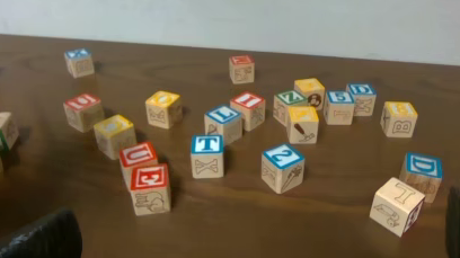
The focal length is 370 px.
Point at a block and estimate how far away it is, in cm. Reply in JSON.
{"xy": [397, 198], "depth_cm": 29.8}
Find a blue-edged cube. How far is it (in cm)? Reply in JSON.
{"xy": [208, 144], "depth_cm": 34.8}
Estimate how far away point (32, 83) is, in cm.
50.7
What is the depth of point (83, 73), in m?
0.529
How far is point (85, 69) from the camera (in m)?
0.527
